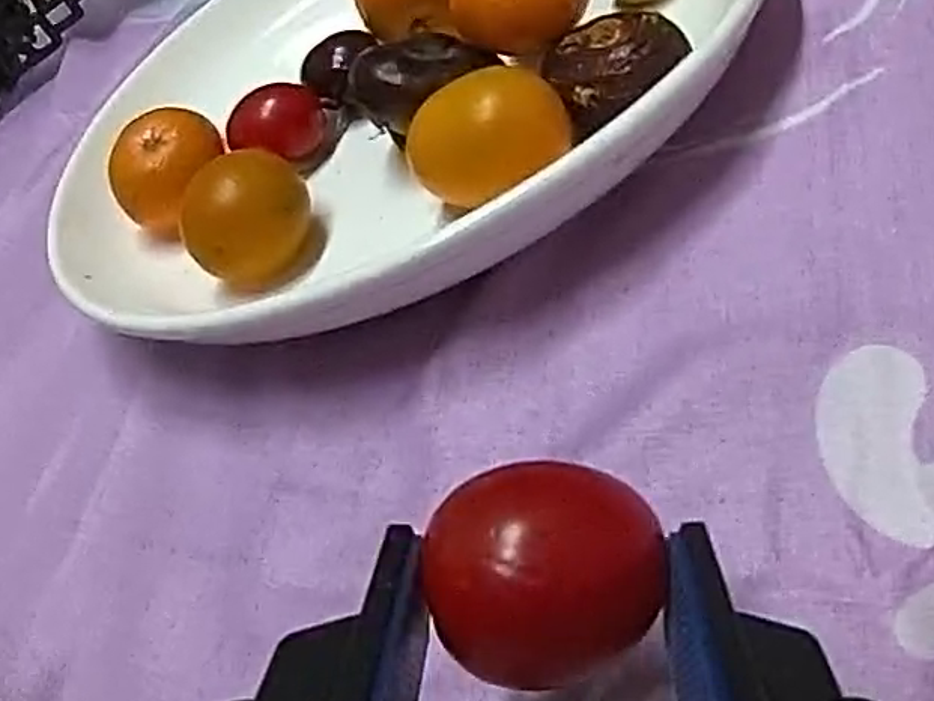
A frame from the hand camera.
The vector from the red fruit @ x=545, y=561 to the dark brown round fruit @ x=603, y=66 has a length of 14.7 cm.
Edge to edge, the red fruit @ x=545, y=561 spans 3.1 cm.
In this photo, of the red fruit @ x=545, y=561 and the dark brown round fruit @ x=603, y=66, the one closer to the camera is the red fruit.
